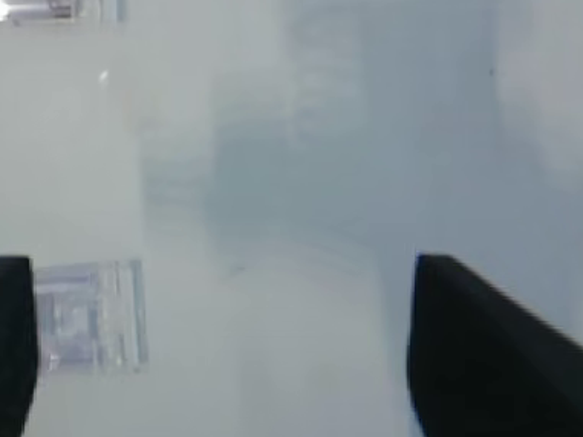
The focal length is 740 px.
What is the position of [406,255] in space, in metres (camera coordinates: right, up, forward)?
(0.041, -0.013, 0.280)

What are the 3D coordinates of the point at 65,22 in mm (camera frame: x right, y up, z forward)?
(-78, 68, 248)

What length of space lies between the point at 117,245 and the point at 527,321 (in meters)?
0.190

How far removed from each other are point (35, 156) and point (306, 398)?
0.435 feet

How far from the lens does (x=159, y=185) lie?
26.3 centimetres

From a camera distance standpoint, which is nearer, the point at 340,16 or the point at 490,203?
the point at 340,16

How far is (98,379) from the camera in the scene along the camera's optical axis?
0.275 m

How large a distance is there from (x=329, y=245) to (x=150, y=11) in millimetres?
105

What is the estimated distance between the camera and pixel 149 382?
0.277 metres

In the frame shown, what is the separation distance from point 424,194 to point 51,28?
14.5cm

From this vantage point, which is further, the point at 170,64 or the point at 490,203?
the point at 490,203

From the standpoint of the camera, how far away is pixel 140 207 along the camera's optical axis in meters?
0.264

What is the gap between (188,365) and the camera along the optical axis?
0.278 meters

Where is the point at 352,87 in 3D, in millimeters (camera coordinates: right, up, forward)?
(22, 46, 265)

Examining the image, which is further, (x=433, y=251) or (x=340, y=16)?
(x=433, y=251)

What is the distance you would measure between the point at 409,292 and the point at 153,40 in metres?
0.130

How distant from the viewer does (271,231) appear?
0.891 ft

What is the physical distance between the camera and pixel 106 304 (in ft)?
0.884

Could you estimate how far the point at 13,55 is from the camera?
0.814ft

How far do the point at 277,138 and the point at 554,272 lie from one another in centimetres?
11.3

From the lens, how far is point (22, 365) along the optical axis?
0.113 m
